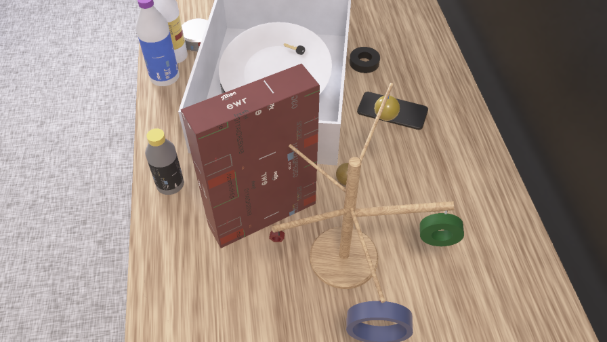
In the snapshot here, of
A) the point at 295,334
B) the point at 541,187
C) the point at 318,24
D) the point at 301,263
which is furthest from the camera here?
the point at 318,24

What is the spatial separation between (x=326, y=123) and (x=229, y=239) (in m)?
0.270

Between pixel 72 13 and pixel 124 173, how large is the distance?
0.953m

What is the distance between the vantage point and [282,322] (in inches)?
36.57

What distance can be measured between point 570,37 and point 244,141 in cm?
58.3

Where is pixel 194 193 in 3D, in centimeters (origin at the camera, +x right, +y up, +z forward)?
(-20.7, -4.3, 108.6)

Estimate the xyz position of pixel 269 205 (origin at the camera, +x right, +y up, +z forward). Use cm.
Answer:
(-6.0, -6.1, 99.5)

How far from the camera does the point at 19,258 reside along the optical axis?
1.732 meters

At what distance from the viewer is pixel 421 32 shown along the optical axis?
138.1cm

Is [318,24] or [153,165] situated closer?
[153,165]

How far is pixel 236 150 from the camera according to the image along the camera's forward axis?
2.760 ft

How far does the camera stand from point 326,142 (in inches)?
42.41

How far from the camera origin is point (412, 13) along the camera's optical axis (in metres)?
1.428

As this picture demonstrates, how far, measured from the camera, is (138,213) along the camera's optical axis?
105.9 cm

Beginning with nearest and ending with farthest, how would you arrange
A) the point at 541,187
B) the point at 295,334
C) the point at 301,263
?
1. the point at 295,334
2. the point at 301,263
3. the point at 541,187

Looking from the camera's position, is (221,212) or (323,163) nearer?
(221,212)

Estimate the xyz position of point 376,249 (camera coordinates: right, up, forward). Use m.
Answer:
(0.128, -0.137, 0.999)

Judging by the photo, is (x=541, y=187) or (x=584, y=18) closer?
(x=584, y=18)

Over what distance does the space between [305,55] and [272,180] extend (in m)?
0.391

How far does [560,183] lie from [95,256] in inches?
52.18

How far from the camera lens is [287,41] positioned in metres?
1.244

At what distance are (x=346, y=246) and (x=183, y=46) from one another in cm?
63.5

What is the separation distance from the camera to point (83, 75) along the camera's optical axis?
2229 mm
